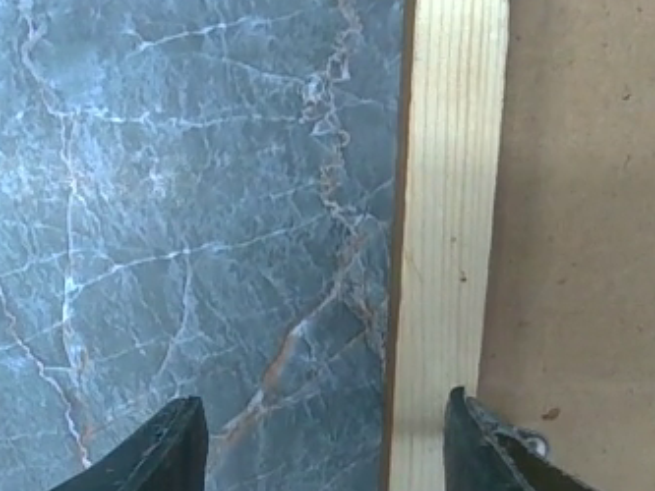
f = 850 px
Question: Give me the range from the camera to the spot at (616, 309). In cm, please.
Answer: 16.3 centimeters

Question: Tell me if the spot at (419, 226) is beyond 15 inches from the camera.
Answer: No

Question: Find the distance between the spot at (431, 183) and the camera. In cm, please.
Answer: 15.3 centimeters

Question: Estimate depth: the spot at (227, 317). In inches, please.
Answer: 6.6 inches

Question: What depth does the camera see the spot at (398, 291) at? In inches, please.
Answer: 6.4 inches

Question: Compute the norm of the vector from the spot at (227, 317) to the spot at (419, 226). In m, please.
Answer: 0.042 meters

